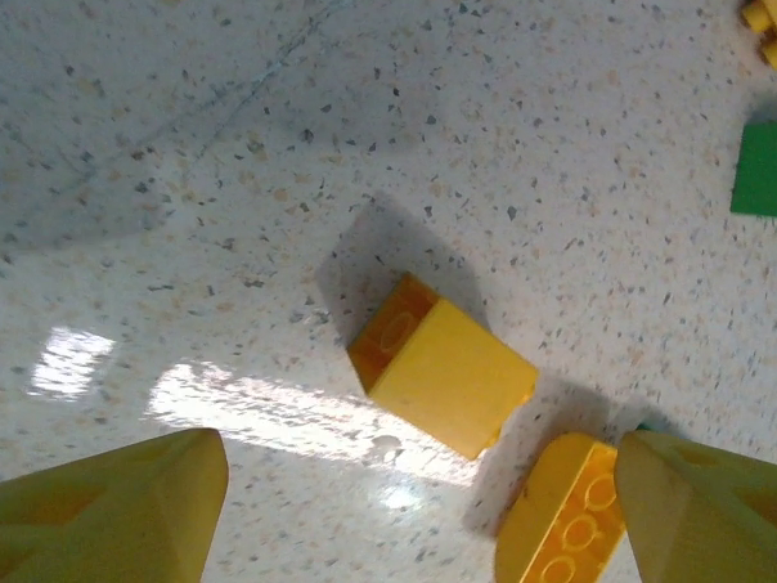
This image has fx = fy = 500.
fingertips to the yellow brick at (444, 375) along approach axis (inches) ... 1.4
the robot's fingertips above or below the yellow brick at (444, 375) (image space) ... below
